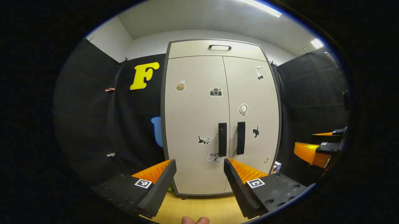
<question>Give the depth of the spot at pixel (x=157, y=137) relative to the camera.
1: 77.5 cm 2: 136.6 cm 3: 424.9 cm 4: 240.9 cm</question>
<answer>1</answer>
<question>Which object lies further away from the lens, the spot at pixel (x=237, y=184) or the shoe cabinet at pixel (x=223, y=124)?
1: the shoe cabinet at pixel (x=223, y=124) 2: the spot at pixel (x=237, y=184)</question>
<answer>1</answer>
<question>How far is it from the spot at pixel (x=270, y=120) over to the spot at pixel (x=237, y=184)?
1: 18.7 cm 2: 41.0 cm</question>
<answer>2</answer>
